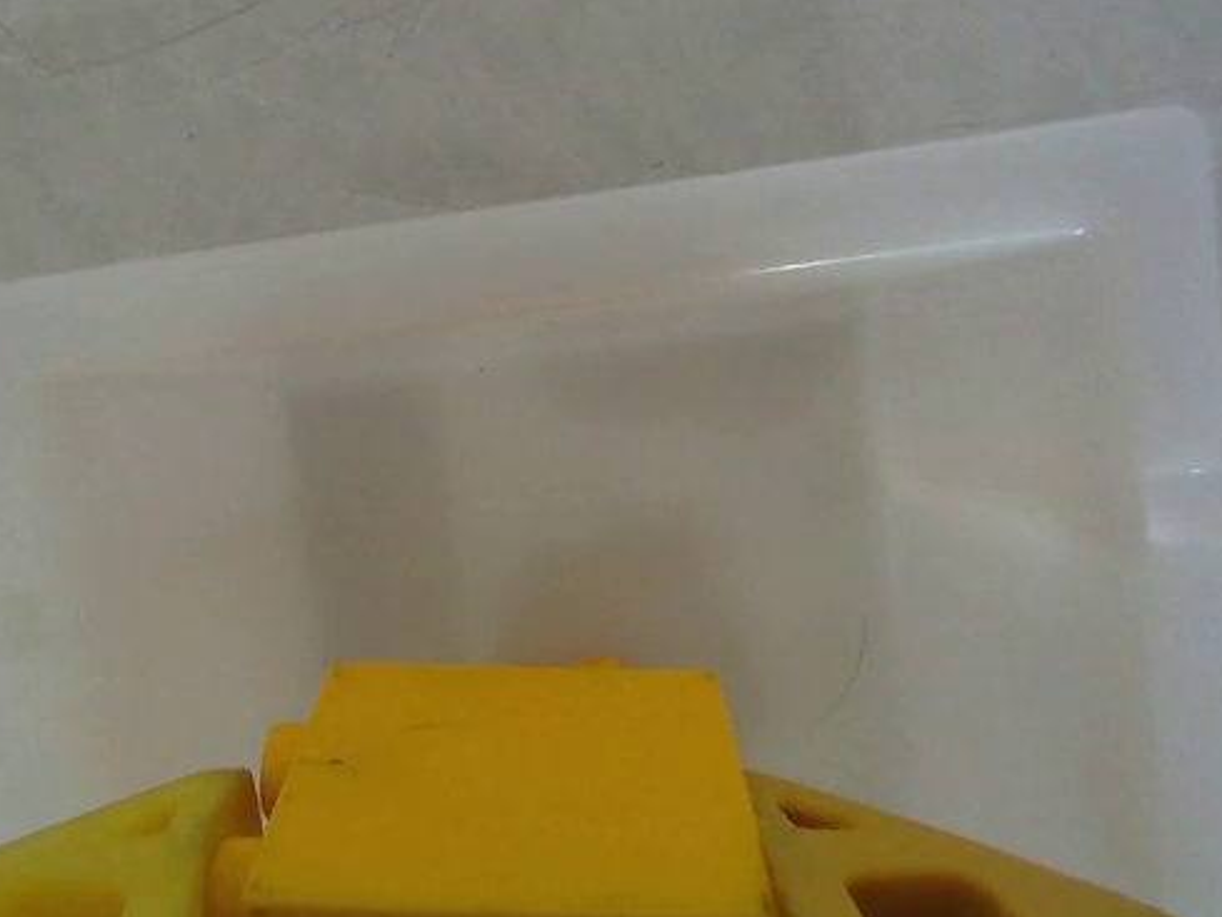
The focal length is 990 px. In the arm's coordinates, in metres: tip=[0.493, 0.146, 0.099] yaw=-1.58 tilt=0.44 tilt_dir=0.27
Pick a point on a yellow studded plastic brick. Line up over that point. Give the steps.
Yellow studded plastic brick: at (511, 858)
Where the gripper would land: (483, 830)
Gap right in the picture ≈ 0.004 m
Gap up in the picture ≈ 0.006 m (measured in the arm's xy plane; from this camera angle, the point appears below the landing spot)
Picture right, in the arm's axes = (cos(yaw), sin(yaw)) = (cos(-1.58), sin(-1.58)) = (-0.009, -1.000)
Picture up, in the arm's axes = (-sin(yaw), cos(yaw)) = (1.000, -0.009)
Move = gap right × picture right + gap up × picture up = 0.004 × (-0.009, -1.000) + 0.006 × (1.000, -0.009) = (0.006, -0.004) m
New position = tip + move = (0.493, 0.146) + (0.006, -0.004) = (0.499, 0.142) m
Length of the move = √(0.006² + (-0.004)²) = 0.007 m
Already lined up (within 0.02 m)? 0.007 < 0.02, so yes
